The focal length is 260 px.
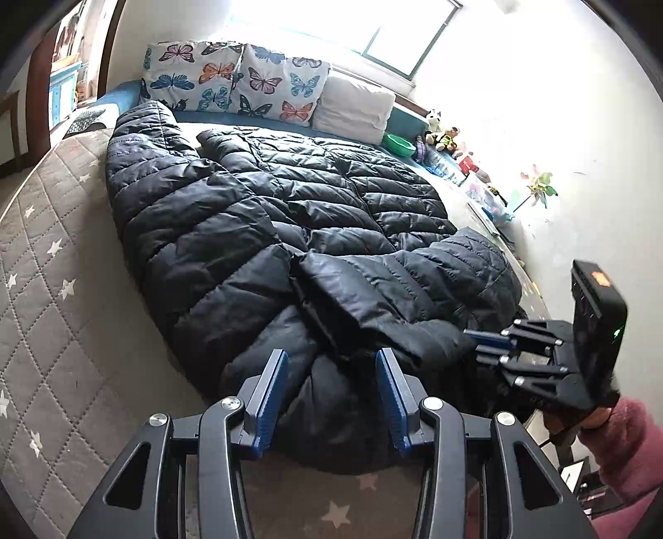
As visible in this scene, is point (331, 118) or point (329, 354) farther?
point (331, 118)

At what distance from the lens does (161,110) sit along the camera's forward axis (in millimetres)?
321

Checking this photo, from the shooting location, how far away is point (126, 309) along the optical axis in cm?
17.1

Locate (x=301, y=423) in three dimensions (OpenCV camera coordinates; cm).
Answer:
(-1.8, 8.5, 14.2)

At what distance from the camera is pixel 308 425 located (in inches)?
5.63

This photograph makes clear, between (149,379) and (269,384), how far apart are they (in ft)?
0.454

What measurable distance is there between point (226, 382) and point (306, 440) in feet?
0.212

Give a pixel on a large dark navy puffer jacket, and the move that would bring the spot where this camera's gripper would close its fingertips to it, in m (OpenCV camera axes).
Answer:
[265, 231], offset (-0.054, -0.081, 0.071)

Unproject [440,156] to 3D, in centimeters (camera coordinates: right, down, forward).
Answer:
(103.6, -122.9, 200.2)

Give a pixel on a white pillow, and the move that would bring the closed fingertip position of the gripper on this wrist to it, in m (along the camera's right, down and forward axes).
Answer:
(352, 108), offset (0.178, -1.464, 1.526)

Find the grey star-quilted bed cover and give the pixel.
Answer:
[54, 265]

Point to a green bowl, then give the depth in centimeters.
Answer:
(397, 143), 193.1 centimeters

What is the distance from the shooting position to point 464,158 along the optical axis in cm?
188.8

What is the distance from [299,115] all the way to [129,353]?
193.2 cm

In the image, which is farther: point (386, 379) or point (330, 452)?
point (330, 452)

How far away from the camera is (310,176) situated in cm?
36.1

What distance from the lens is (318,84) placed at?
140.2cm

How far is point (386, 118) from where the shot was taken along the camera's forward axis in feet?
5.930

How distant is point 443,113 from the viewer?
210.6 centimetres

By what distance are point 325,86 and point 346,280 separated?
6.398ft

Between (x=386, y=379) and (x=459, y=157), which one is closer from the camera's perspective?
(x=386, y=379)
